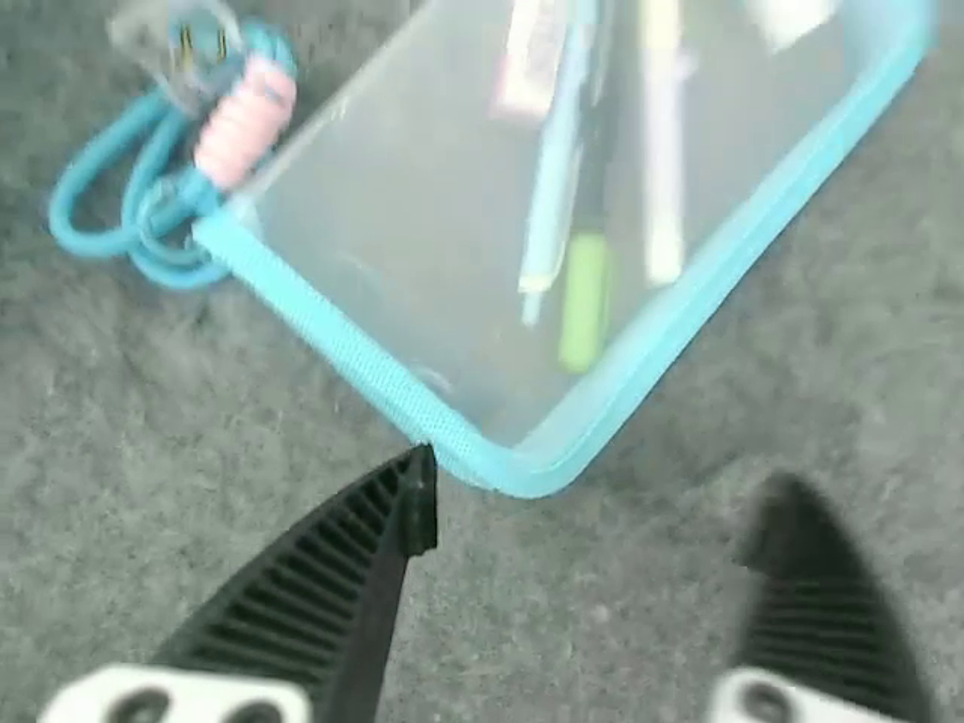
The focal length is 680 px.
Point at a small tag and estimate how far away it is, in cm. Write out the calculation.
Pixel: (536, 29)
Endpoints: (506, 52), (559, 62)
Apparent span = √((559 - 506)² + (62 - 52)²) = 54 px
Real span ≈ 1.8 cm
Depth = focal length · real span / apparent span = 680 · 1.8 / 54 = 22.7 cm
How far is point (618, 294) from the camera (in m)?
0.225
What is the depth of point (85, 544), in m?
0.201
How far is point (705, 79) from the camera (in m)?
0.230
